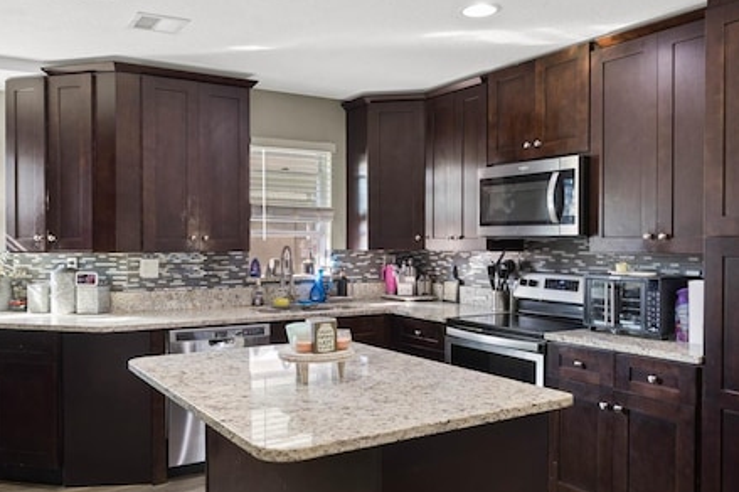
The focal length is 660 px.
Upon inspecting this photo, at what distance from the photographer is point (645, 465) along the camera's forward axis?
2922 mm

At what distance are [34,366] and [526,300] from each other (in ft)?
9.77

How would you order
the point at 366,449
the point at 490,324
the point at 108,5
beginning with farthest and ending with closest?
the point at 490,324 → the point at 108,5 → the point at 366,449

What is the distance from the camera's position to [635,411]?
2.95 m

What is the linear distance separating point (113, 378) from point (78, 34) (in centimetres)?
186

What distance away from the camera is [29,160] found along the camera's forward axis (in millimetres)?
4074

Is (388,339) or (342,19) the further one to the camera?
(388,339)

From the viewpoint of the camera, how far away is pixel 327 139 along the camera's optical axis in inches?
201

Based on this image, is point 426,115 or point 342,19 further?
point 426,115

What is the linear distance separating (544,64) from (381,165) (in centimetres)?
150

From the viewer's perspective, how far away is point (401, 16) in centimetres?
319

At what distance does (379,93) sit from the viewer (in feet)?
16.0

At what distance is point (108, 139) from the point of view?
13.0 feet

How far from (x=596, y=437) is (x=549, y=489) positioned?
1282 mm

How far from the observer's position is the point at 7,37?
3.48 meters

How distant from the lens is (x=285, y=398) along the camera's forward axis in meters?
1.91

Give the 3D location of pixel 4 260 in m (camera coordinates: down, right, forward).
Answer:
(0.09, -2.37, 4.23)

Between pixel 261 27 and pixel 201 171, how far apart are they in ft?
3.95

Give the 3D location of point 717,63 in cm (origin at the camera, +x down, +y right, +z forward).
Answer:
(-74, 142, 274)

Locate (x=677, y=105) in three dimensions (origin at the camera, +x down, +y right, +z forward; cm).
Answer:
(-65, 142, 308)

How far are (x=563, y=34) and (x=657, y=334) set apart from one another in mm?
1591

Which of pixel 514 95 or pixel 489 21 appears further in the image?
pixel 514 95

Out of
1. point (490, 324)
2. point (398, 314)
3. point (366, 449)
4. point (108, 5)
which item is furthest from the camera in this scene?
point (398, 314)
